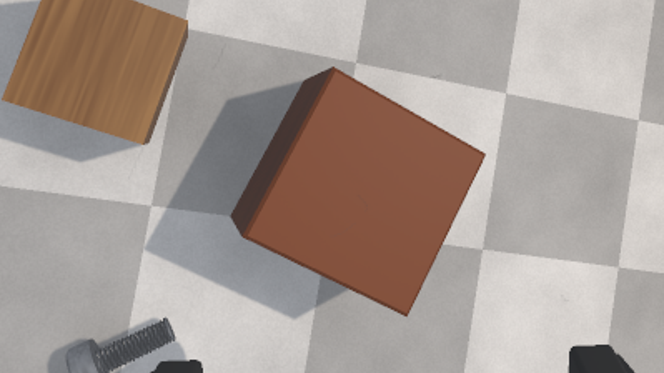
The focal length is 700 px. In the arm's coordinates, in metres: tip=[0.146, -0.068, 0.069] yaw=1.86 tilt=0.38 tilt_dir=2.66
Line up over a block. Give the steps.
Block: at (356, 190)
Where the gripper would land: (285, 253)
Error right in the picture ≈ 0.012 m
Error up in the picture ≈ 0.023 m
Picture right, in the arm's axes = (cos(yaw), sin(yaw)) = (cos(1.86), sin(1.86)) = (-0.285, 0.958)
Picture up, in the arm's axes = (-sin(yaw), cos(yaw)) = (-0.958, -0.285)
Move = error right × picture right + error up × picture up = 0.012 × (-0.285, 0.958) + 0.023 × (-0.958, -0.285) = (-0.025, 0.005) m
Goal = tip + move = (0.146, -0.068) + (-0.025, 0.005) = (0.121, -0.063) m
Length of the move = √((-0.025)² + 0.005²) = 0.025 m
Lined up before moving (within 0.02 m)? 0.025 ≥ 0.02, so no
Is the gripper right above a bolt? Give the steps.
Bolt: at (105, 360)
Where the gripper would land: (285, 253)
Error right in the picture ≈ -0.055 m
Error up in the picture ≈ -0.025 m
Picture right, in the arm's axes = (cos(yaw), sin(yaw)) = (cos(1.86), sin(1.86)) = (-0.285, 0.958)
Picture up, in the arm's axes = (-sin(yaw), cos(yaw)) = (-0.958, -0.285)
Move = error right × picture right + error up × picture up = -0.055 × (-0.285, 0.958) + (-0.025) × (-0.958, -0.285) = (0.040, -0.046) m
Goal = tip + move = (0.146, -0.068) + (0.040, -0.046) = (0.186, -0.114) m
Length of the move = √(0.040² + (-0.046)²) = 0.061 m
Lined up (within 0.02 m)? 0.061 ≥ 0.02, so no
